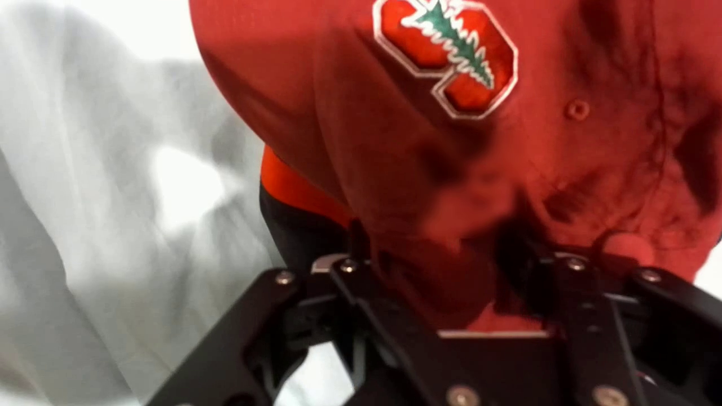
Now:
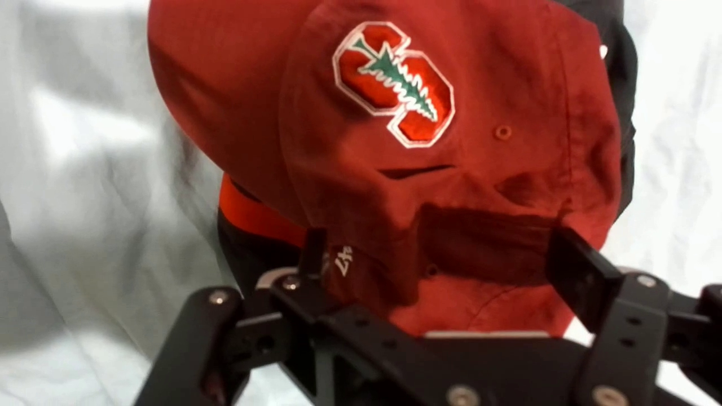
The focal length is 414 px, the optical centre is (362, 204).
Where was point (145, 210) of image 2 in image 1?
[188, 248]
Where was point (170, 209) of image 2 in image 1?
[213, 246]
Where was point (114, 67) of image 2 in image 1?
[152, 108]
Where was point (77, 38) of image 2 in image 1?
[116, 84]
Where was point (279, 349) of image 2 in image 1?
on the gripper
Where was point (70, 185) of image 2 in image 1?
[116, 229]
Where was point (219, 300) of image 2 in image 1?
on the gripper
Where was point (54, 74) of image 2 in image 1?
[97, 120]
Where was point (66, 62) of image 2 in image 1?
[107, 108]
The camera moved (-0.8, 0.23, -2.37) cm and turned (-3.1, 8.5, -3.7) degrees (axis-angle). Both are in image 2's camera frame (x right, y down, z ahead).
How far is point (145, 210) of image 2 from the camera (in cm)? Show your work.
Match in image 1: (188, 248)
Lens distortion: small
Without the rotation = (188, 248) rotated by (3.1, -8.5, 3.7) degrees = (109, 214)
Disparity in x = 109 - 145 = -36 px
Pixels from centre = 109 - 362 = -253 px
Depth = (focal length * move right - pixels from centre * move ahead) / disparity = (414 * (-0.8) - (-253) * (-2.37)) / (-36) = (-331.2 - 599.61) / (-36) = -930.81 / (-36) = 25.9 cm
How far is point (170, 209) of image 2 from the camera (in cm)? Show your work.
Match in image 1: (213, 246)
Lens distortion: small
Without the rotation = (213, 246) rotated by (3.1, -8.5, 3.7) degrees = (138, 213)
Disparity in x = 138 - 170 = -32 px
Pixels from centre = 138 - 362 = -224 px
Depth = (focal length * move right - pixels from centre * move ahead) / disparity = (414 * (-0.8) - (-224) * (-2.37)) / (-32) = (-331.2 - 530.88) / (-32) = -862.08 / (-32) = 26.9 cm
